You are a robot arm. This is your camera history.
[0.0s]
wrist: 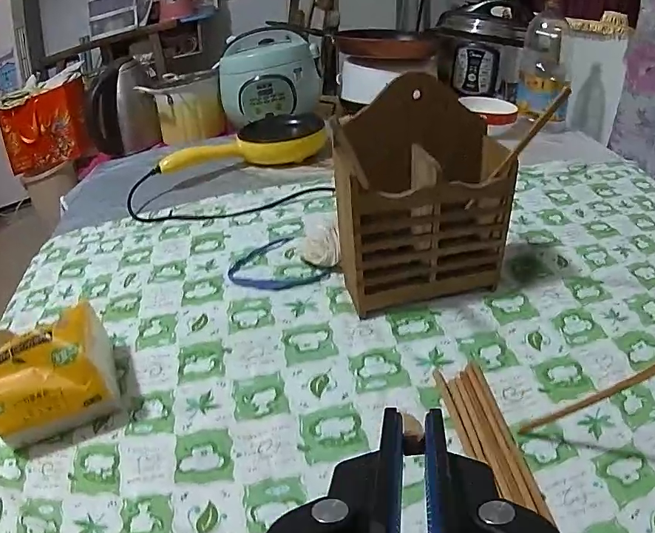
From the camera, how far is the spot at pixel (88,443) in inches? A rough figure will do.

12 inches

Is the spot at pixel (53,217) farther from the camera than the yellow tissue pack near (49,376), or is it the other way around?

The spot at pixel (53,217)

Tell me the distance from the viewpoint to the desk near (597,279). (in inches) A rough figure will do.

16 inches

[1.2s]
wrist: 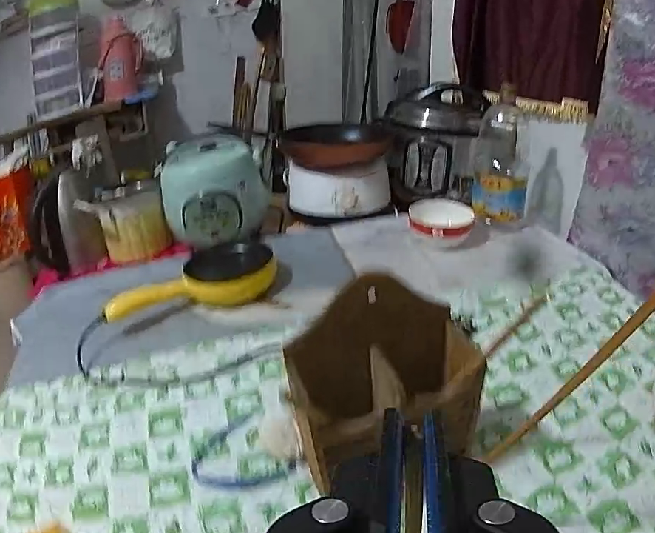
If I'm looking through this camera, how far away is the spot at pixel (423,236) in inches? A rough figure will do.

31 inches

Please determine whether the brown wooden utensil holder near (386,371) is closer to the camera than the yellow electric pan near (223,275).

Yes

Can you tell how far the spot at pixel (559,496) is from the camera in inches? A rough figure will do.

13 inches

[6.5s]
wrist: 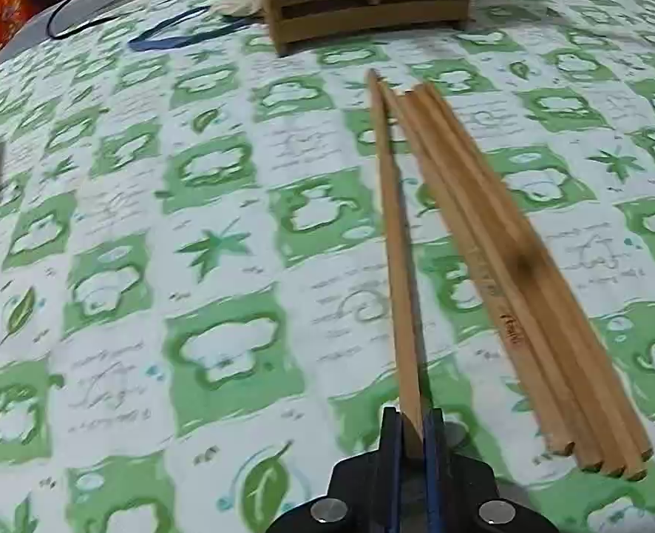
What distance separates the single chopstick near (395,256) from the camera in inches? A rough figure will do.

6 inches

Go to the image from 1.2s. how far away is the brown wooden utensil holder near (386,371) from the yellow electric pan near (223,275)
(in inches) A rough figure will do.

16 inches

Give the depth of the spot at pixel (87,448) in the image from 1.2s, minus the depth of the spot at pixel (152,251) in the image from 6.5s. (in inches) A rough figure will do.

10 inches

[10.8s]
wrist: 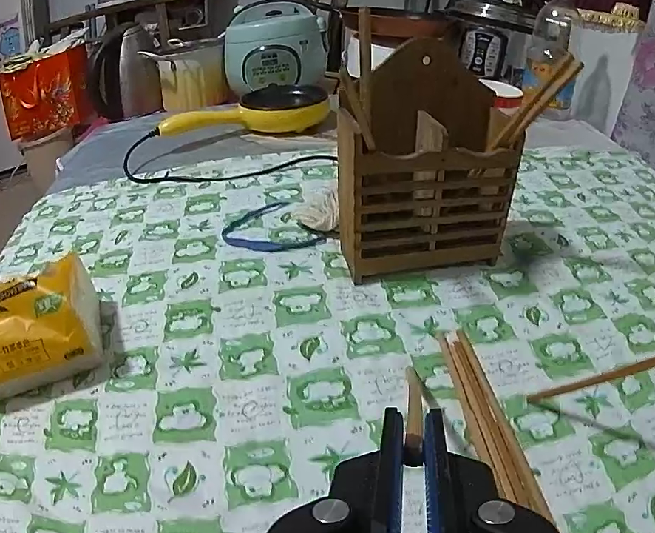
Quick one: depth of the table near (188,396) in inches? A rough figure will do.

12 inches

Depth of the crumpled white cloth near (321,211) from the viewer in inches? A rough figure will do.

18 inches

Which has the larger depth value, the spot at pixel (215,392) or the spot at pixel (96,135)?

The spot at pixel (96,135)

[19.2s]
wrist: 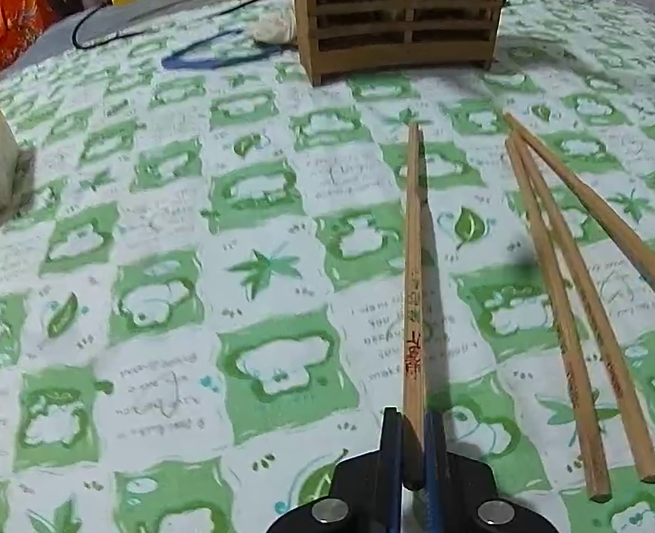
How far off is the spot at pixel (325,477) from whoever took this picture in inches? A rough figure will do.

5 inches

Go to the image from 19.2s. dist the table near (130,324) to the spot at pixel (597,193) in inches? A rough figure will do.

9 inches

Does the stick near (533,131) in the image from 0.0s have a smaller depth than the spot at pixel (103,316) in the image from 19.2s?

No

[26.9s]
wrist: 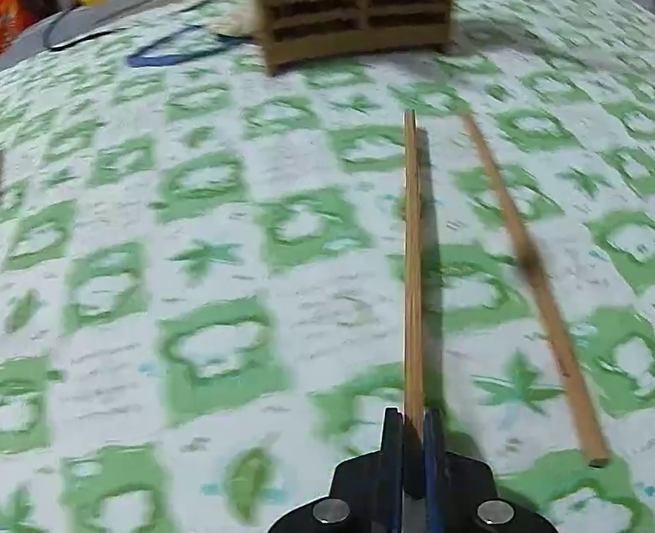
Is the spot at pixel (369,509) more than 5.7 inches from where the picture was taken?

No

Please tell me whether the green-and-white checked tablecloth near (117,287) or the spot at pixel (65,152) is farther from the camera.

The spot at pixel (65,152)

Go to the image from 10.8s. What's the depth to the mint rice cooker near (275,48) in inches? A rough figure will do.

32 inches

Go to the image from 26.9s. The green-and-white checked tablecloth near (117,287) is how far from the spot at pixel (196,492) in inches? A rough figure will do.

4 inches

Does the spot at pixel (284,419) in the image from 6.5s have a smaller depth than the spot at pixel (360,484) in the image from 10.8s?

No

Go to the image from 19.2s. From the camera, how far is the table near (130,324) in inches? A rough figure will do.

7 inches

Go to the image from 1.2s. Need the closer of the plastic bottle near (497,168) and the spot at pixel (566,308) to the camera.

The spot at pixel (566,308)

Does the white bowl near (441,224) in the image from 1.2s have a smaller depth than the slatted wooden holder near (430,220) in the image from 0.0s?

No

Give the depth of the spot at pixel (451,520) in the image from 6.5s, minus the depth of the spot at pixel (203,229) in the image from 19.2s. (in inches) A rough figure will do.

-5 inches

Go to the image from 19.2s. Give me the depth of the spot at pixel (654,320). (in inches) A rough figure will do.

6 inches

